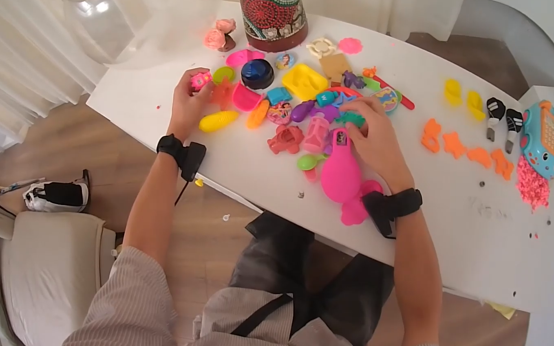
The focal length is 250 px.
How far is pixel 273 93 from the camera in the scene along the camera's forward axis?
18.37 inches

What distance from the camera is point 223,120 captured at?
1.528 ft

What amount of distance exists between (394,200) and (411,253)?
0.086 m

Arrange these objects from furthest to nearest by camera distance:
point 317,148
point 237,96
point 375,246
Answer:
1. point 237,96
2. point 317,148
3. point 375,246

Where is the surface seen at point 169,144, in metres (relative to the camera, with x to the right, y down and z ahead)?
(-0.187, -0.048, 0.406)

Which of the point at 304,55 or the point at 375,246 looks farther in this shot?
the point at 304,55

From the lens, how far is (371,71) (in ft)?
1.493

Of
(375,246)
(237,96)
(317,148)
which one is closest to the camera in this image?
(375,246)

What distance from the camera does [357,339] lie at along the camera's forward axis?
40.4cm

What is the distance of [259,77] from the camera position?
0.473m

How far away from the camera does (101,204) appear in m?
1.142

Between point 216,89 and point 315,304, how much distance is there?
1.600 ft

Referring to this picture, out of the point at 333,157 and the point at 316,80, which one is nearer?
the point at 333,157

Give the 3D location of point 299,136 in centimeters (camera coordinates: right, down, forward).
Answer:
(3.9, -6.5, 44.1)

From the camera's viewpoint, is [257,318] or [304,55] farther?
[304,55]

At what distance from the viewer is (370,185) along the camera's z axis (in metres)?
0.397

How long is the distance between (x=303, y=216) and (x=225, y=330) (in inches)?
10.34

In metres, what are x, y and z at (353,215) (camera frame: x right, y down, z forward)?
(0.126, 0.072, 0.400)

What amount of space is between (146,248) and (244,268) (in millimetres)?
275

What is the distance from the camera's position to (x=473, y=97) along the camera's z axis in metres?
0.400

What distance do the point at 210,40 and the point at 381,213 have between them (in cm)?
48.8

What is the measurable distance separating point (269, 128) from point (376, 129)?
194 mm

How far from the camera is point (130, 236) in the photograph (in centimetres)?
31.0
